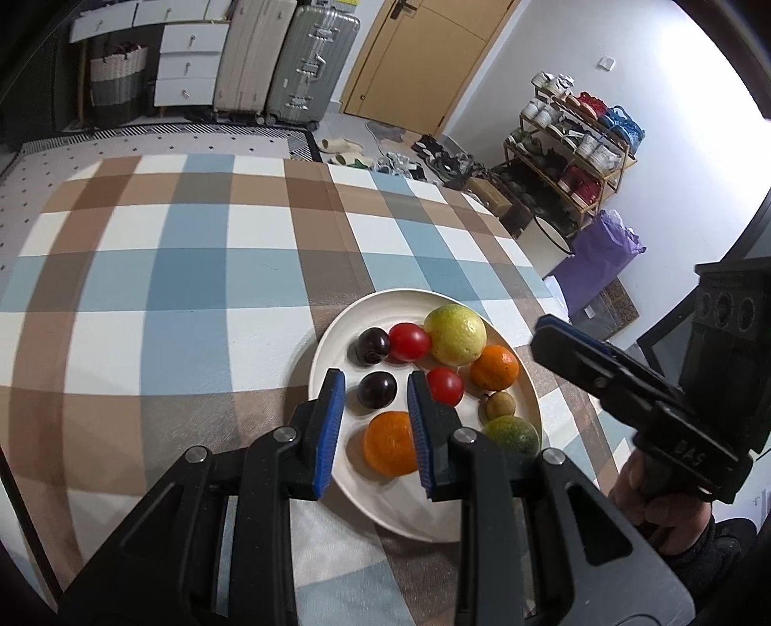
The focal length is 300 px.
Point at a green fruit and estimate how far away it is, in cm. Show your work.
Location: (456, 329)
Endpoints: (447, 304), (465, 364)
Apparent size = sqrt((465 - 447)^2 + (364 - 304)^2) = 63 px
Actual size: about 4.7 cm
Distance from the camera = focal length * actual size / apparent size = 300 * 4.7 / 63 = 22.4 cm
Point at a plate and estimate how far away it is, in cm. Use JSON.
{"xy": [397, 502], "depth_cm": 15.4}
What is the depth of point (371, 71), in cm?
165.0
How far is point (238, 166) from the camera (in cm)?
30.2
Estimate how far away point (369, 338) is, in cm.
20.0
